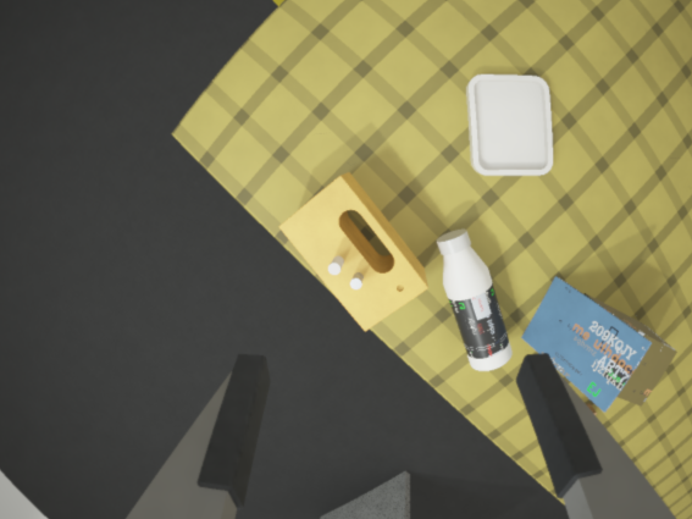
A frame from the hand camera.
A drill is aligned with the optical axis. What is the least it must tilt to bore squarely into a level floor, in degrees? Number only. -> 17
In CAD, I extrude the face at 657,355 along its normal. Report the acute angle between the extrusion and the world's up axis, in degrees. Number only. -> 0
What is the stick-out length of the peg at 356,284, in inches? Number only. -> 0.7
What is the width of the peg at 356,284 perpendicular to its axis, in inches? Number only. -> 0.4
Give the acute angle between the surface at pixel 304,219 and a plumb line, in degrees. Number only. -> 90
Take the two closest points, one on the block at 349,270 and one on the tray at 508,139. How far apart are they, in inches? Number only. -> 3.9
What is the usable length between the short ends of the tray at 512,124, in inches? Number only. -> 3.4
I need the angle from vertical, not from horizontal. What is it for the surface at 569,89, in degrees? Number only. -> 90
